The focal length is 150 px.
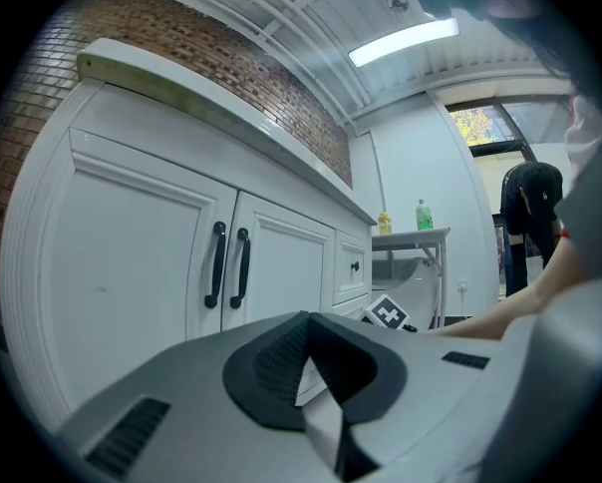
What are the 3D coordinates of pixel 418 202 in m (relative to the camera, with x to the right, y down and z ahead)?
(1.202, -0.399, 1.273)

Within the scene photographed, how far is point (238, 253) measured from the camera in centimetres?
23.1

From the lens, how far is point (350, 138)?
6.429 ft

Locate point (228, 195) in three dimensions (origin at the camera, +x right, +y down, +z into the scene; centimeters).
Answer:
(-11.8, -7.5, 22.7)

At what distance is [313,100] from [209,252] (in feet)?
6.855

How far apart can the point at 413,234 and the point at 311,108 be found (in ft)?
5.361

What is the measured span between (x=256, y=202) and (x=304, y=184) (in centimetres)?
15.5

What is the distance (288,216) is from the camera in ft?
1.042

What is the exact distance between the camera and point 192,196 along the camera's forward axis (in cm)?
18.6

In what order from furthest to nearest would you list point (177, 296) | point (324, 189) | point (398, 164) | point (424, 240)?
point (398, 164), point (424, 240), point (324, 189), point (177, 296)

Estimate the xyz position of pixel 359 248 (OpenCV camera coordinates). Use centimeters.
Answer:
(22.9, 3.0, 56.7)

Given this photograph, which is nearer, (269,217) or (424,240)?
(269,217)

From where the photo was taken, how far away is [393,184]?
4.835 feet

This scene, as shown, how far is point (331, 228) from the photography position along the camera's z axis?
44.2cm

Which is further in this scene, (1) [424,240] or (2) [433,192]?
(2) [433,192]

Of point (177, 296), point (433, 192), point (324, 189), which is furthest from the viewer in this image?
point (433, 192)

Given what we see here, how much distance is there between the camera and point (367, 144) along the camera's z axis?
1753 millimetres

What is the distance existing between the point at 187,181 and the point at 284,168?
204 mm

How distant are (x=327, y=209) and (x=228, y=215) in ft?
0.939

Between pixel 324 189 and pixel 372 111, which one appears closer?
pixel 324 189

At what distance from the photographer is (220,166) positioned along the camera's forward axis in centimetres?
21.5

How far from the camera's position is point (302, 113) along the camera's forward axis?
1.200 metres

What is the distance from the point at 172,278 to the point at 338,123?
8.222 ft
